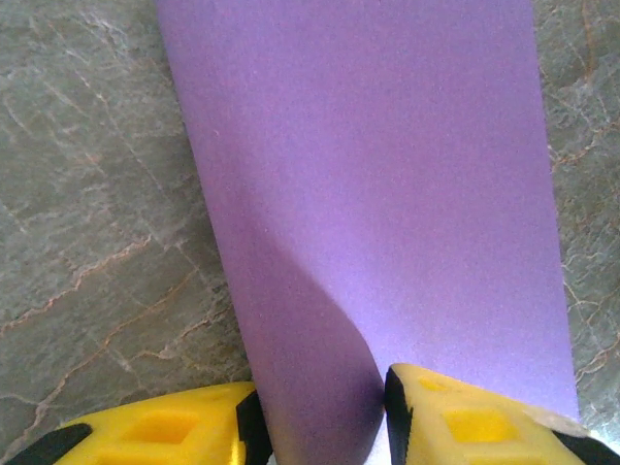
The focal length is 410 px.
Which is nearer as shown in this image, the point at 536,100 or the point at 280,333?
the point at 280,333

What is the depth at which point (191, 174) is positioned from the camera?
83 millimetres

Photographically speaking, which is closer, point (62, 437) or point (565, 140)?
point (62, 437)

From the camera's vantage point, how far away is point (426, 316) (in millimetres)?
98

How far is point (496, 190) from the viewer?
4.00 inches

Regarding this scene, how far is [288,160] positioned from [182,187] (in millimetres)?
22

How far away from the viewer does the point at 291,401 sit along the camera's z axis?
83 mm

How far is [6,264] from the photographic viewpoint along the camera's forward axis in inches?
2.95

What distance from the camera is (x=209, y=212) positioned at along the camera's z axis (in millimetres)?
83

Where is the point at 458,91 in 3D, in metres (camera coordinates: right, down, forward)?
(0.035, -0.033, 0.096)

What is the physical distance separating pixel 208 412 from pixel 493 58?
3.98 inches

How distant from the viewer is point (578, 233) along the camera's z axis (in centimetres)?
11.3

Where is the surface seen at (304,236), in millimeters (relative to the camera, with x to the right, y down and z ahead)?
(-1, 1, 85)

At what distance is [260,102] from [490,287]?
7.2cm

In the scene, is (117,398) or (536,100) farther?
(536,100)

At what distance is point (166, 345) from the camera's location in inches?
3.32

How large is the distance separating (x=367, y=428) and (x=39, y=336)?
0.072 metres

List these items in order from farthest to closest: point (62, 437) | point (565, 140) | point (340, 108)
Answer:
point (565, 140) → point (340, 108) → point (62, 437)

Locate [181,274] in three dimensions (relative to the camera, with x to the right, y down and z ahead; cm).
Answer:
(-2.7, 0.9, 8.4)

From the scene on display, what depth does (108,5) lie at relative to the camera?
7.6 centimetres

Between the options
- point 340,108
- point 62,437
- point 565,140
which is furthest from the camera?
point 565,140

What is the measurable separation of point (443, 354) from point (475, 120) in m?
0.058
